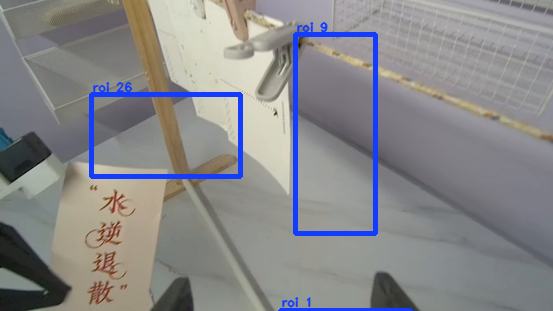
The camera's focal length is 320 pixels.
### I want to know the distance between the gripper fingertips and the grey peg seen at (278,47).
0.108 m

